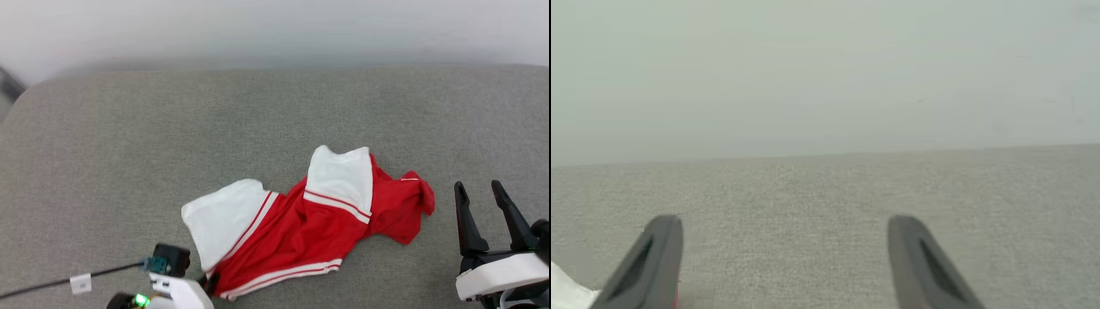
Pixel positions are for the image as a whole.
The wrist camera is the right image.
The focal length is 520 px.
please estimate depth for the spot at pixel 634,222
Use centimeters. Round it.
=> 37
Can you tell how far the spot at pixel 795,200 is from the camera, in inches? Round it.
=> 15
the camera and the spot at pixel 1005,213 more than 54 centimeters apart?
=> Nope.
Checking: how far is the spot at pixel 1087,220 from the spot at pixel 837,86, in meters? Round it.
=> 0.32
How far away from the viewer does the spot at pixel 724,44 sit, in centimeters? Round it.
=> 58
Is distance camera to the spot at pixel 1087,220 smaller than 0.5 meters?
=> Yep.
